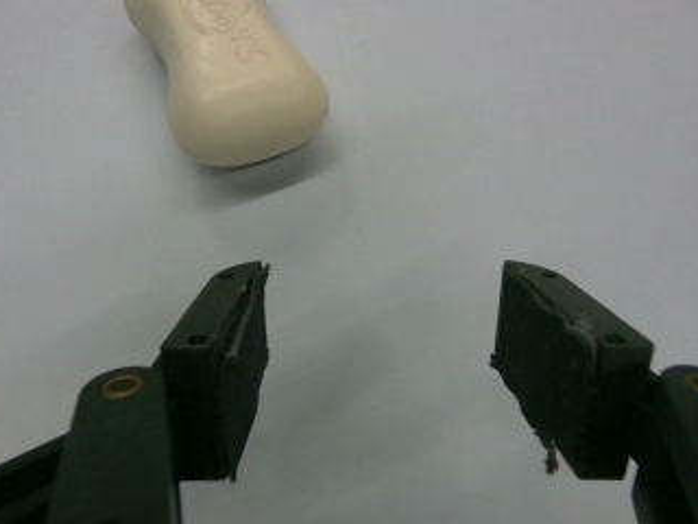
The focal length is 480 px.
Q: Which one's nearer, the spot at pixel (500,468) or the spot at pixel (646,280)?
A: The spot at pixel (500,468).
Q: Camera distance of the spot at pixel (186,304)?
A: Looks like 14.7 centimeters.
Q: Figure out whether the spot at pixel (97,359) or the spot at pixel (293,156) is nearer the camera.
A: I'd say the spot at pixel (97,359).
Q: Tell me how far it is between the spot at pixel (177,239) and the spot at pixel (186,304).
A: Close to 2.3 centimeters.
Q: the depth at the spot at pixel (190,284)?
A: About 14.9 centimeters from the camera.
Q: What's the range from the camera to the spot at pixel (177,239)?
A: Roughly 15.5 centimeters.
